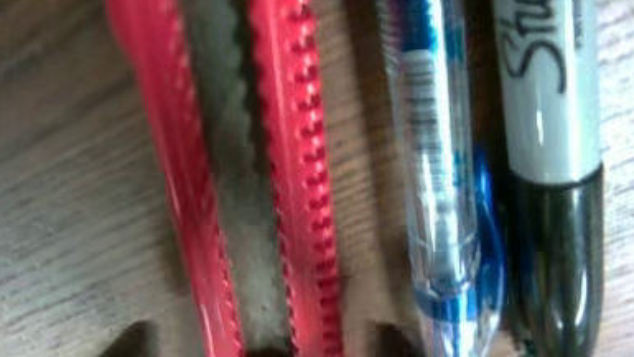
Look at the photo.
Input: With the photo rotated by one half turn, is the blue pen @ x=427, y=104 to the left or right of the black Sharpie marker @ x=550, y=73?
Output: Right
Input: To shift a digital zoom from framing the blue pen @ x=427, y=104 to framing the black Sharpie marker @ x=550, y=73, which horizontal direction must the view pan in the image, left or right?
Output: Right
